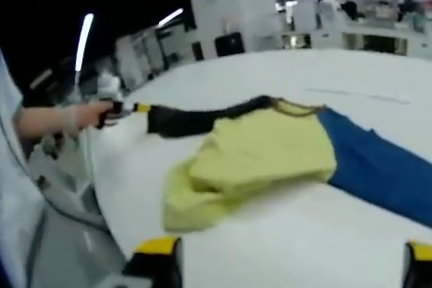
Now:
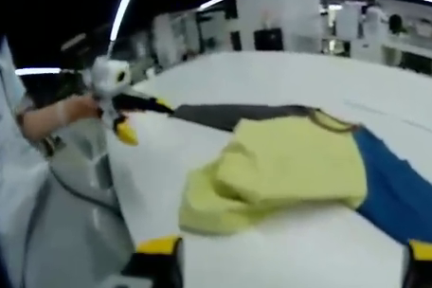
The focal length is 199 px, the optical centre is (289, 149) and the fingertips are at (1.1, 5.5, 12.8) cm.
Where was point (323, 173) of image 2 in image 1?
[292, 155]
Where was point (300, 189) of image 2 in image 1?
[273, 172]
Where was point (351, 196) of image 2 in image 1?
[321, 171]
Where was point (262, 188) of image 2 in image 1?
[235, 176]
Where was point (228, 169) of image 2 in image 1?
[203, 165]
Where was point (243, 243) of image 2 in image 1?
[223, 232]
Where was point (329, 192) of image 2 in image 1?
[299, 170]
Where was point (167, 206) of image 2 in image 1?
[150, 212]
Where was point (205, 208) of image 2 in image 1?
[185, 207]
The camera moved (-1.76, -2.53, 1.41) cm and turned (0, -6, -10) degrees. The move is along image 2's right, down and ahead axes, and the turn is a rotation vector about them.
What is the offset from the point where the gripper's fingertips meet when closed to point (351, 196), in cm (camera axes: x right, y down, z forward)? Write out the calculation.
Match in image 1: (321, 171)
Lens distortion: too large to triangulate
Depth by eye ≈ 26.1 cm
Right of the camera ≈ 8.6 cm
Down from the camera ≈ 6.6 cm
Offset = (right, down, depth) − fingertips = (8.6, 6.6, 26.1) − (1.1, 5.5, 12.8) = (7.5, 1.1, 13.3) cm
Between the fingers? no
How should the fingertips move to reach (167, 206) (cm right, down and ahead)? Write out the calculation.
Match in image 1: (150, 212)
Lens distortion: large, but it has little effect on this depth
With the camera's turn undone = (150, 212) rotated by (0, 6, 10) degrees = (171, 186)
Disparity in y = 186 − 206 = -20 px
Pixels from centre = 186 − 149 = 37 px
Depth = (focal length × move down − pixels from centre × move ahead) ÷ disparity = (199 × (-2.53) − 37 × 1.41) ÷ (-20) = (-503.47 − 52.17) ÷ (-20) = -555.64 ÷ (-20) = 27.8 cm
Right of the camera ≈ -20.4 cm
Down from the camera ≈ 9.5 cm
Offset = (right, down, depth) − fingertips = (-20.4, 9.5, 27.8) − (1.1, 5.5, 12.8) = (-21.5, 4.0, 15.0) cm
Between the fingers? no
